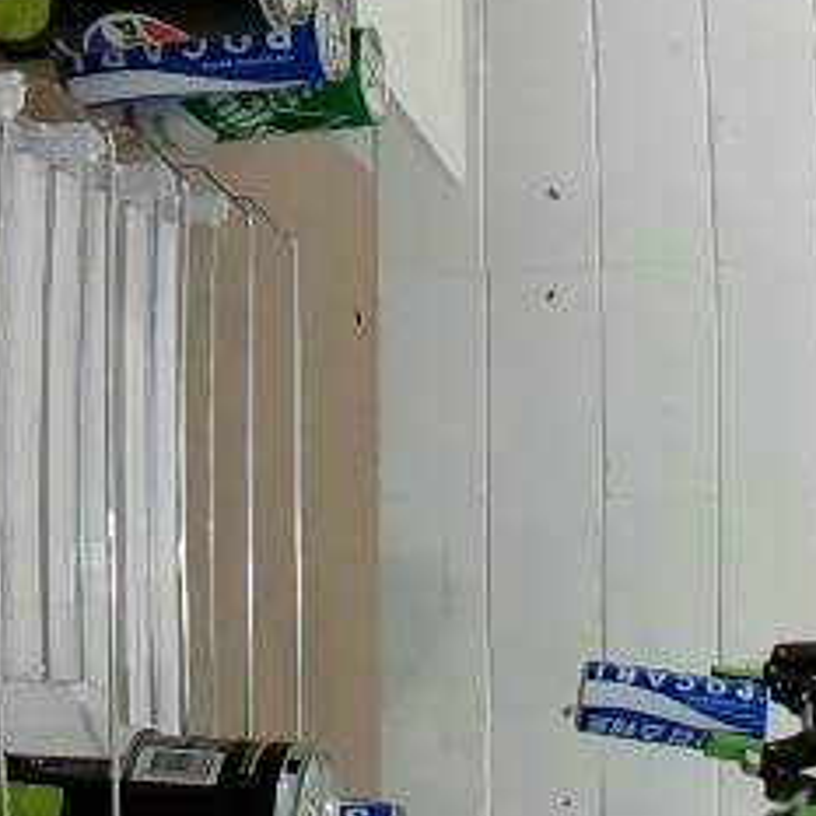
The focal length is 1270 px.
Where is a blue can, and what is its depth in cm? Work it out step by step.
Position in the image: (642, 705)
Endpoints: (578, 696), (769, 720)
Size in the image = √((769 - 578)² + (720 - 696)²) = 193 px
Physical size ≈ 13.2 cm
Distance = focal length · physical size / size in the image = 1270 · 13.2 / 193 = 86.9 cm
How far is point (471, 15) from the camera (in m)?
2.199
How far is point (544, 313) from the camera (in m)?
2.174
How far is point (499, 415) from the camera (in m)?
2.180
